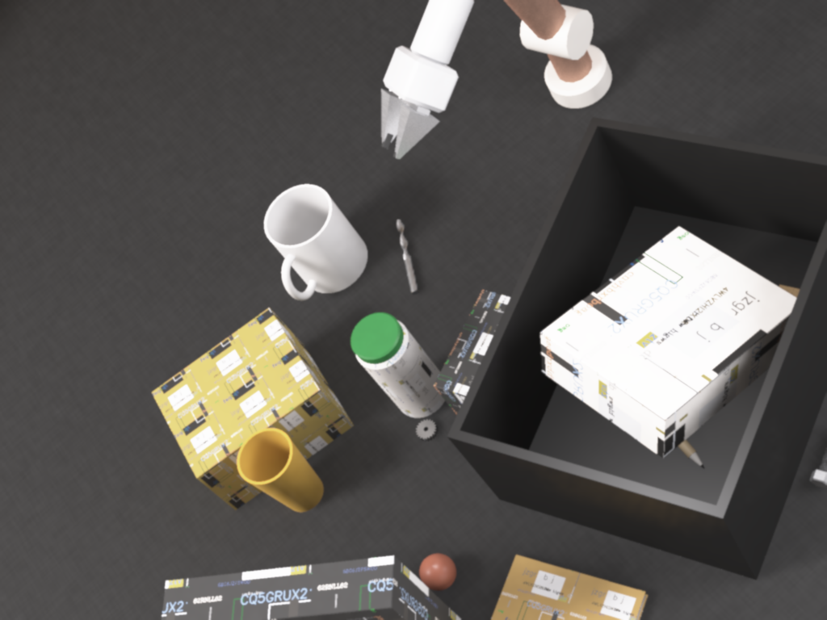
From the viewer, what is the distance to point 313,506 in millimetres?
1833

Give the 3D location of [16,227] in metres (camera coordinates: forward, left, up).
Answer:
(2.236, 0.560, 0.117)

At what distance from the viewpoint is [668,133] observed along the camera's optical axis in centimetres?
169.6

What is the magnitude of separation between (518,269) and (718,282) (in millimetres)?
316

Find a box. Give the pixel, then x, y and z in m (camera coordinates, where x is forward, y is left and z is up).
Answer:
[668,340], at (1.591, -0.256, -0.030)

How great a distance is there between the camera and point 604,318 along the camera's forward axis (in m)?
1.619

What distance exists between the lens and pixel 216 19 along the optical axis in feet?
7.522

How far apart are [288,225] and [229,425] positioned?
29.0cm

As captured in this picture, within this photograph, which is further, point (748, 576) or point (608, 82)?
point (608, 82)

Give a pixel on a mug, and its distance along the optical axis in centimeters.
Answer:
(321, 254), 190.6 centimeters

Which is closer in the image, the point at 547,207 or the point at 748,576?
the point at 748,576

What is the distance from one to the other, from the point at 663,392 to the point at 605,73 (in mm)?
550

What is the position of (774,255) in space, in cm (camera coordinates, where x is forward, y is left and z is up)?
(177.0, -40.4, 6.1)

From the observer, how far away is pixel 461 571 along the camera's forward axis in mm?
1726

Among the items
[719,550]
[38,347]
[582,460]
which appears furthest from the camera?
[38,347]

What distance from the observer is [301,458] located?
1781 mm

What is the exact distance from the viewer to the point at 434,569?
1.696m

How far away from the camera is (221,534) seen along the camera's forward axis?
6.111 ft

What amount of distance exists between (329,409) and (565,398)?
27.1 centimetres
